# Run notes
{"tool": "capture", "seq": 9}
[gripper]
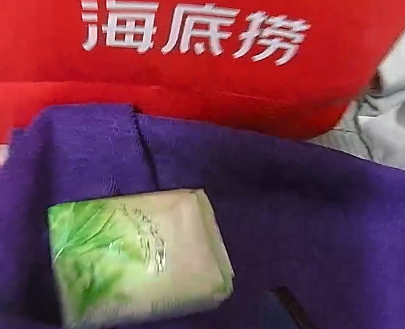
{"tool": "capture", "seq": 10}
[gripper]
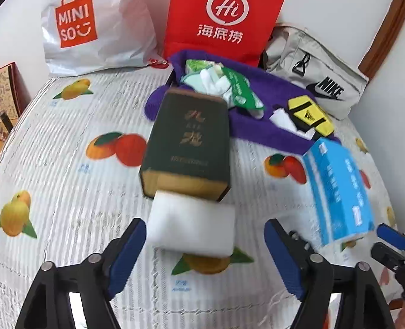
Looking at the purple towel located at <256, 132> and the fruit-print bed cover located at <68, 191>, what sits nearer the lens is the fruit-print bed cover.
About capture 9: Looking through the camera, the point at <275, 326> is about 10 centimetres away.
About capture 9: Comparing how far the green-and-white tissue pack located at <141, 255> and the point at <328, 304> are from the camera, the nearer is the green-and-white tissue pack located at <141, 255>.
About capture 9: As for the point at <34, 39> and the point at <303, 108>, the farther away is the point at <303, 108>.
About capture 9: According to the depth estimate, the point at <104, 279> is 14 centimetres from the camera.
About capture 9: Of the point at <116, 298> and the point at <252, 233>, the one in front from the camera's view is the point at <116, 298>.
